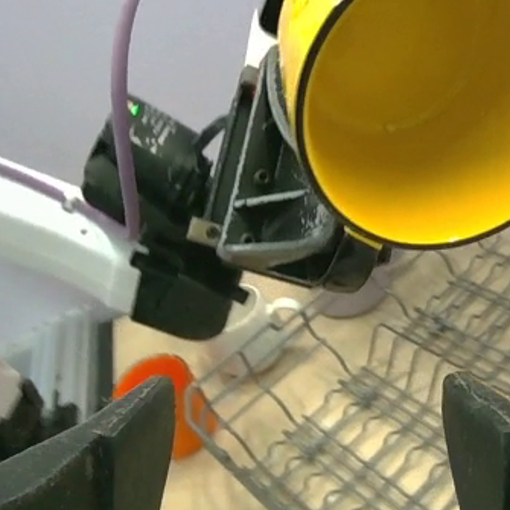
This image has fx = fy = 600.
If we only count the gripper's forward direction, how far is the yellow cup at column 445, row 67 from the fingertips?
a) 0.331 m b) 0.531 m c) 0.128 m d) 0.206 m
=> c
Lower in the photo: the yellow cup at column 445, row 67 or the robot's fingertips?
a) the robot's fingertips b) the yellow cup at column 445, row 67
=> a
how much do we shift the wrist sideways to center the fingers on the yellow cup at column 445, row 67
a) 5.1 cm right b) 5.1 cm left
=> a
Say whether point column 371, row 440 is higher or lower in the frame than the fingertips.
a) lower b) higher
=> a
